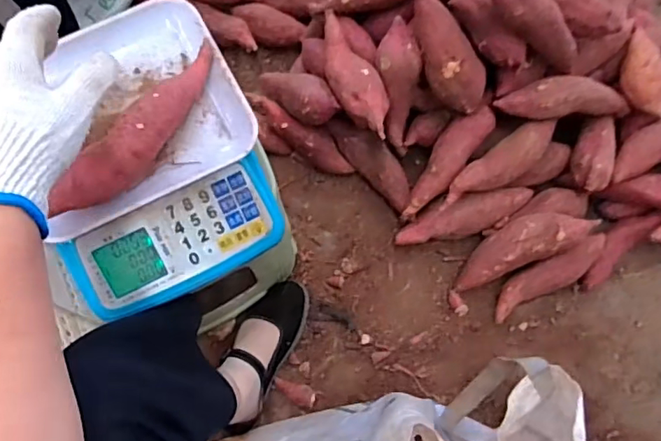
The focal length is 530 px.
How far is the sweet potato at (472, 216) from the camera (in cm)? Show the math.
Endpoints: (395, 236), (531, 197)
Physical size ≈ 22.0 cm
Size in pixels = √((531 - 395)² + (236 - 197)²) = 141 px
Distance = focal length × physical size / size in pixels = 530 × 22.0 / 141 = 82.7 cm
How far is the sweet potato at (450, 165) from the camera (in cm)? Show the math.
Endpoints: (488, 105), (401, 218)
Physical size ≈ 21.9 cm
Size in pixels = √((488 - 401)² + (218 - 105)²) = 143 px
Distance = focal length × physical size / size in pixels = 530 × 21.9 / 143 = 81.2 cm
